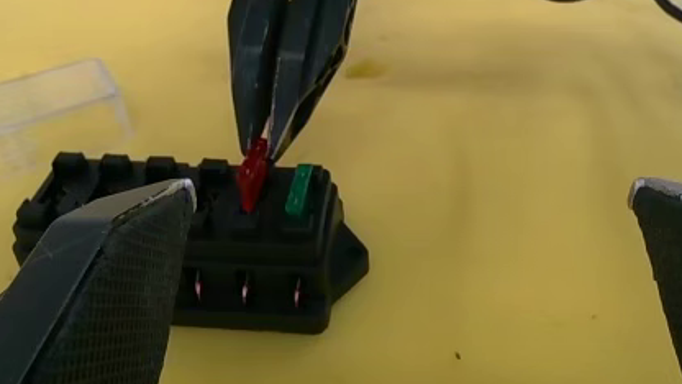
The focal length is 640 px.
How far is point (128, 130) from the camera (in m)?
0.248
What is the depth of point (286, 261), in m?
0.169
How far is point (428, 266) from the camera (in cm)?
19.7
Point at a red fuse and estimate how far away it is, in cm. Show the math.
Location: (254, 174)
Edges: (241, 209), (263, 136)
Apparent size = √((263 − 241)² + (209 − 136)²) = 76 px
Real size ≈ 2.2 cm
Depth = focal length × real size / apparent size = 640 × 2.2 / 76 = 18.5 cm
